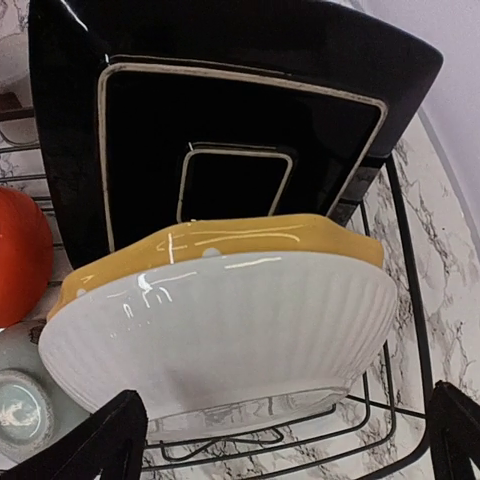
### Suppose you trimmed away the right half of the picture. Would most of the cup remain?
yes

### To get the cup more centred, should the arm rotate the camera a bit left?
yes

